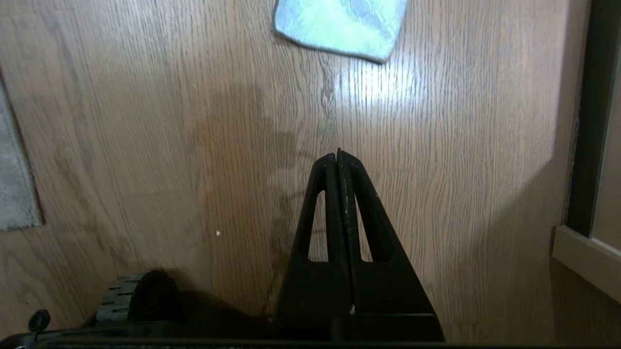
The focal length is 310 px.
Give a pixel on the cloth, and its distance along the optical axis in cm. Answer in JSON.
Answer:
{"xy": [341, 22], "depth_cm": 45.3}

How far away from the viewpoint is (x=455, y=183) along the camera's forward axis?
522 millimetres

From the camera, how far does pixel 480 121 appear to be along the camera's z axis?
50.0cm

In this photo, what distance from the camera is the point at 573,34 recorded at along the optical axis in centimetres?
47.5

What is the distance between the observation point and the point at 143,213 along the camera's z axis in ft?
1.784

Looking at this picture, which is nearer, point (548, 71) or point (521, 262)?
point (548, 71)

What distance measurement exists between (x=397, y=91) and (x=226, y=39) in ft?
0.902

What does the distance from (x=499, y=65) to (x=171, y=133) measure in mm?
536

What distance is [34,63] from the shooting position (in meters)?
0.491

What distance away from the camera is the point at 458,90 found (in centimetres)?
48.9

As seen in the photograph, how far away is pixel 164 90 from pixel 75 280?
40.1 cm

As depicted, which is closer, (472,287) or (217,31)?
(217,31)

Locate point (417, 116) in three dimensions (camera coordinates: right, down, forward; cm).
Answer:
(17.6, -8.8, 49.7)

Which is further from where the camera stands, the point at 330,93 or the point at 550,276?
the point at 550,276

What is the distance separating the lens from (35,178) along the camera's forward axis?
0.534 meters

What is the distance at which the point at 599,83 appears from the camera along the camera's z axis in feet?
1.481

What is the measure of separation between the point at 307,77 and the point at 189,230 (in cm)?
33.1

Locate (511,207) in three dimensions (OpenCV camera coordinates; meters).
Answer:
(0.356, 0.064, 0.535)
